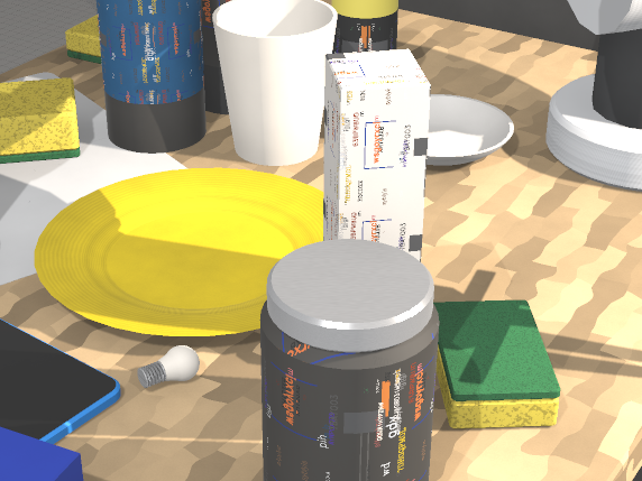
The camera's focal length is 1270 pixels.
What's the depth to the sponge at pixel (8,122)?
Approximately 35.9 inches
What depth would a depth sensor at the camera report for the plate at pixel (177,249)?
Approximately 32.1 inches
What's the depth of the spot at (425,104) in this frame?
Approximately 22.3 inches
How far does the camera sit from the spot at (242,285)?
Approximately 30.7 inches
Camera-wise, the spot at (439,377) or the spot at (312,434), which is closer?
The spot at (312,434)
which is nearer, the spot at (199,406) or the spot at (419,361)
The spot at (419,361)
